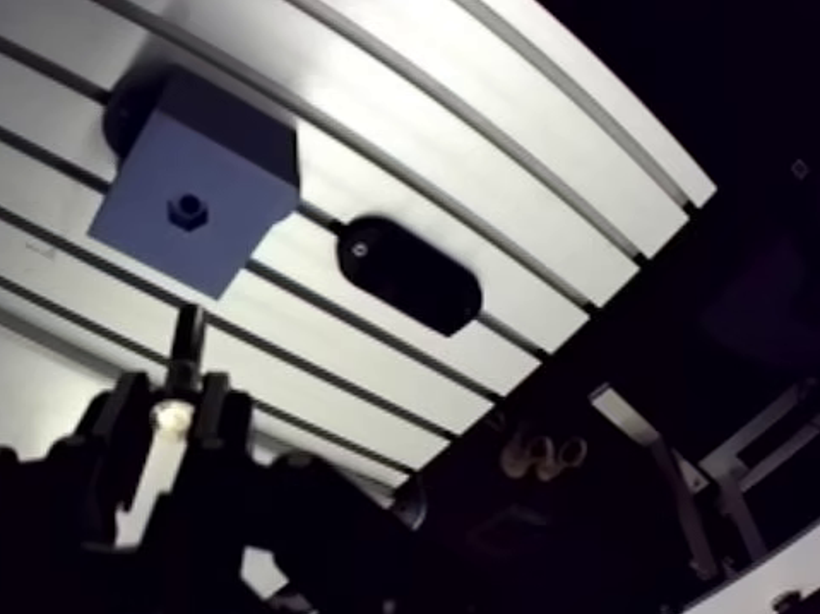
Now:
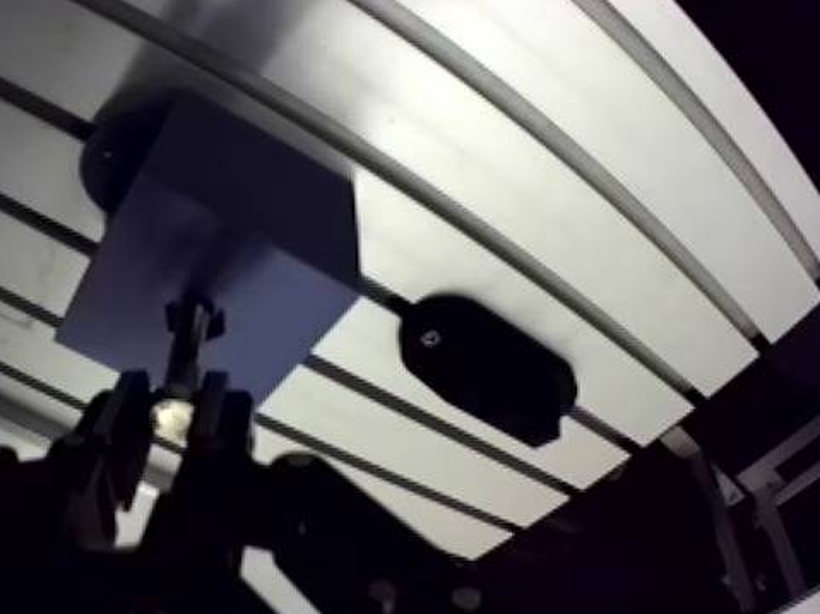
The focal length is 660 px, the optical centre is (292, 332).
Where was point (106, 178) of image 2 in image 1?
[120, 132]
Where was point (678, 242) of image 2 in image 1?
[554, 174]
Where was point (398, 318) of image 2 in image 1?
[335, 237]
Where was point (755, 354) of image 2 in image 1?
[637, 269]
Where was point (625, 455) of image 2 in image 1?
[537, 363]
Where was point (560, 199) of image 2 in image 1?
[451, 140]
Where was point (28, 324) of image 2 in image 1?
[51, 254]
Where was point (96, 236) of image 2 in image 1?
[110, 178]
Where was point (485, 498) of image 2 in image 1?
[423, 405]
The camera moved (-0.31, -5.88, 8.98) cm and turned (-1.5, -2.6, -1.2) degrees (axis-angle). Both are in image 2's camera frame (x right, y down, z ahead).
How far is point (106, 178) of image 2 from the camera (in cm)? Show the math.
In image 1: (120, 132)
Lens distortion: too large to triangulate
Depth ≈ 23.5 cm
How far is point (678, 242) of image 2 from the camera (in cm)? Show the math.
In image 1: (554, 174)
Lens distortion: too large to triangulate
Depth ≈ 26.2 cm
